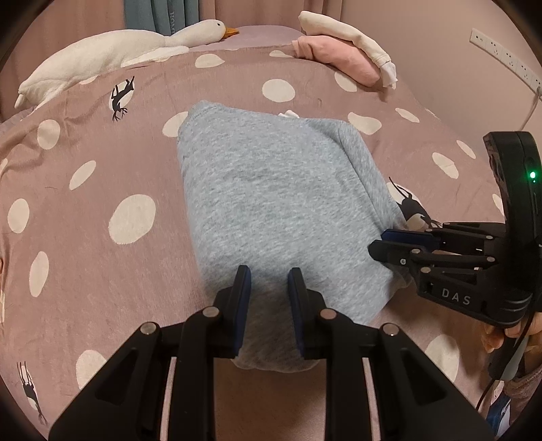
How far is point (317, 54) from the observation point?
36.3 cm

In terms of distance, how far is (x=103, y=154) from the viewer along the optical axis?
0.261 meters

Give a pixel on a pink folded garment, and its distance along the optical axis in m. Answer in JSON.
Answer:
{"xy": [335, 54], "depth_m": 0.350}

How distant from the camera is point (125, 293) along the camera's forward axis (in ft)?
0.498

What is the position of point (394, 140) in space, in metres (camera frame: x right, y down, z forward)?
(0.220, -0.143, 0.302)

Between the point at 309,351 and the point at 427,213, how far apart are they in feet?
0.817

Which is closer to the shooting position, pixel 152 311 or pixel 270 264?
pixel 270 264

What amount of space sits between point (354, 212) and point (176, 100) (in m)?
0.357

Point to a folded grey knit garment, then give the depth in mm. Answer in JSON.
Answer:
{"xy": [271, 210], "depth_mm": 143}

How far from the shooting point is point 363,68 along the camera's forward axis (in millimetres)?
358

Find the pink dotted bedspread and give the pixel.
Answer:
(84, 152)

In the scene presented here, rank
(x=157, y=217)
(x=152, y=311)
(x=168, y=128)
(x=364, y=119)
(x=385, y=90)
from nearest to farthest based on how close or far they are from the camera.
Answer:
1. (x=152, y=311)
2. (x=157, y=217)
3. (x=168, y=128)
4. (x=364, y=119)
5. (x=385, y=90)

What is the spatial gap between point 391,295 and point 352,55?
0.499 meters

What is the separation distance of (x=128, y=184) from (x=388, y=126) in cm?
45.3

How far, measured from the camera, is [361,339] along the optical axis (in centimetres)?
6.5

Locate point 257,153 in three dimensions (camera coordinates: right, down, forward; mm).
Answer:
(-11, -55, 162)

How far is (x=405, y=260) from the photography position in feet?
0.434

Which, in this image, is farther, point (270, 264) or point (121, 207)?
point (121, 207)

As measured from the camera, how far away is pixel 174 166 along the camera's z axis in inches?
9.77

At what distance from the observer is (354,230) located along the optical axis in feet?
0.554

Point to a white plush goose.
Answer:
(118, 47)
